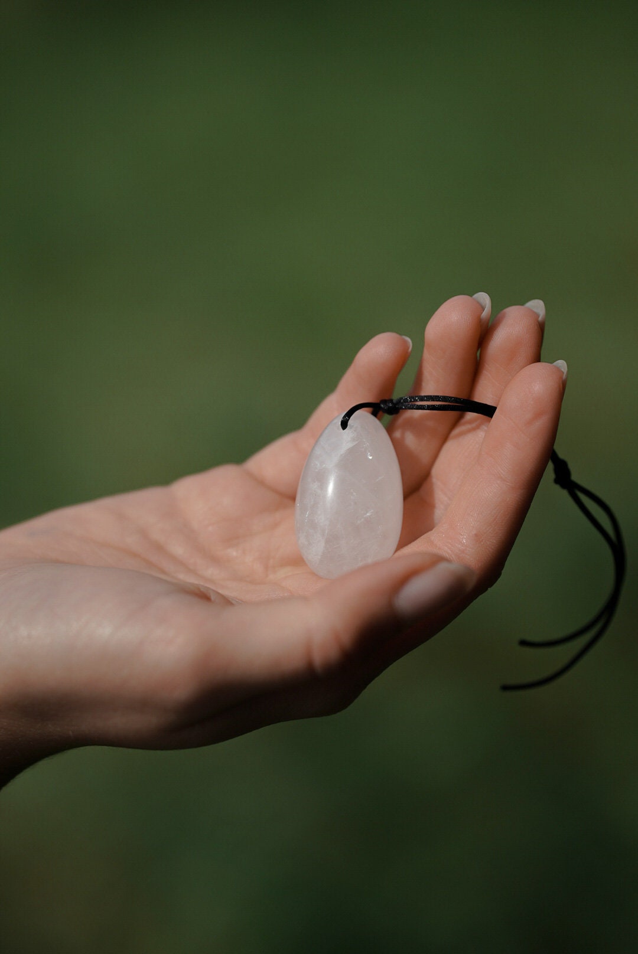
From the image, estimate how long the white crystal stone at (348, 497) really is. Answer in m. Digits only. 0.042
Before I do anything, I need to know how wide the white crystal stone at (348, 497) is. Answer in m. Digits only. 0.026
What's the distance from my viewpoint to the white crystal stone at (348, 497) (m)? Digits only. 0.267
